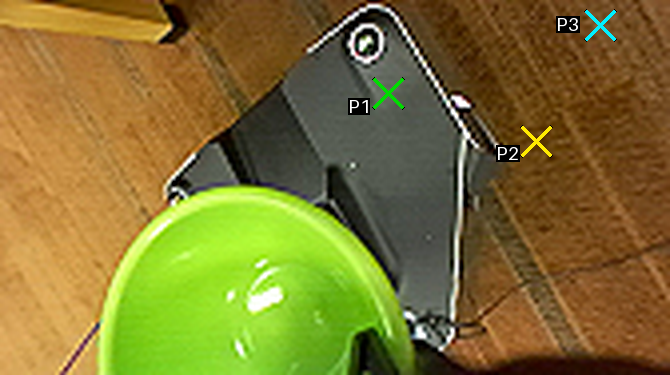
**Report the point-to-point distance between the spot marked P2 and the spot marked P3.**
Approx. 23.0 cm

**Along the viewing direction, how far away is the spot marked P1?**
Approx. 53.4 cm

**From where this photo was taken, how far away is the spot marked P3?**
Approx. 65.8 cm

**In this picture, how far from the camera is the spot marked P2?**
Approx. 74.5 cm

